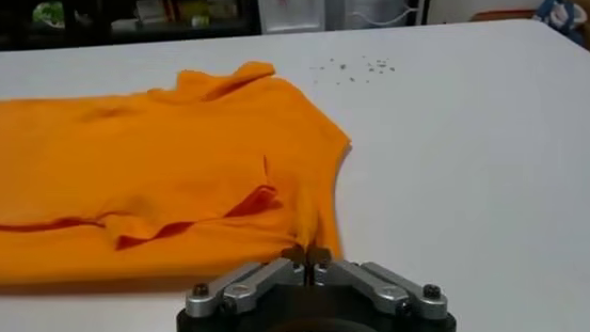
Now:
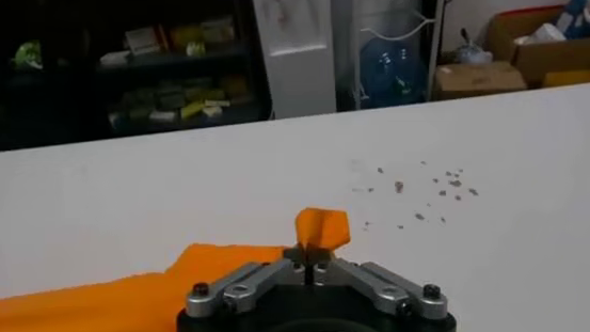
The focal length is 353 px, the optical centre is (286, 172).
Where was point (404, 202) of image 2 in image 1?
[344, 73]
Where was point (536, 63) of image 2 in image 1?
hidden
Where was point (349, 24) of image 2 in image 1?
[342, 9]
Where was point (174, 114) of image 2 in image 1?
hidden
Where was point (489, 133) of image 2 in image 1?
[414, 43]
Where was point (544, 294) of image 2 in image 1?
[420, 111]
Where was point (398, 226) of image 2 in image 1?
[336, 84]
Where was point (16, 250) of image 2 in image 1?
[61, 95]
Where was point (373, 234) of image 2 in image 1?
[319, 87]
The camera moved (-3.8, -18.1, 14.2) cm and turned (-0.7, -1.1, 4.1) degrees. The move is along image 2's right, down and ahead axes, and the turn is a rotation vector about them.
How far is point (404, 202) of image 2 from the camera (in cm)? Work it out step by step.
Same point in image 1: (344, 73)
Lens distortion: small
With the camera's turn undone = (344, 73) rotated by (0.7, 1.1, -4.1) degrees = (344, 64)
Disparity in y = 64 - 202 = -138 px
Pixels from centre = 64 - 172 = -108 px
Depth = (focal length * move down - pixels from centre * move ahead) / disparity = (353 * (-18.1) - (-108) * 14.2) / (-138) = (-6389.3 - (-1533.6)) / (-138) = -4855.7 / (-138) = 35.2 cm
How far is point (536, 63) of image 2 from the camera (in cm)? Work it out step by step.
Same point in image 1: hidden, so can't triangulate
Depth by eye ~ 149.1 cm
